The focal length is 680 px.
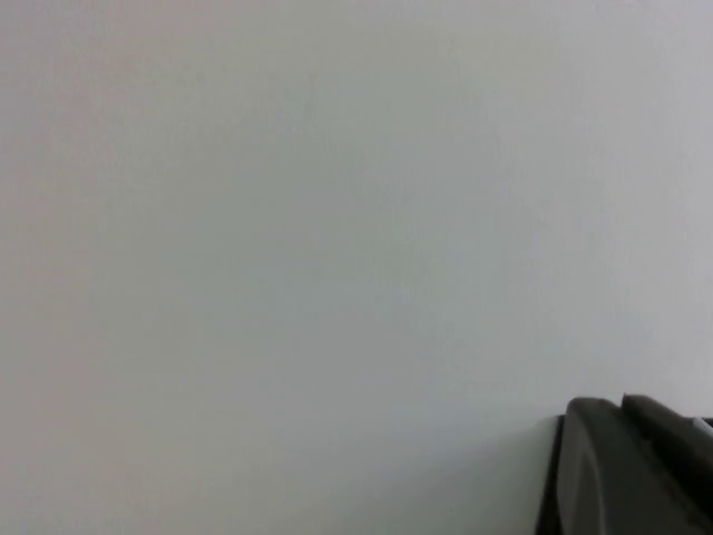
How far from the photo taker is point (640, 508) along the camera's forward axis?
79 mm

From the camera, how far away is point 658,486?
84 mm

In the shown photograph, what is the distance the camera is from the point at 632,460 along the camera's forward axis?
90 mm

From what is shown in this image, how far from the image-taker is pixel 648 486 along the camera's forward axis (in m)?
0.084

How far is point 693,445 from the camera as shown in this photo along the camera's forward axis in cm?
9.4

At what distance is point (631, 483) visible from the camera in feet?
0.279
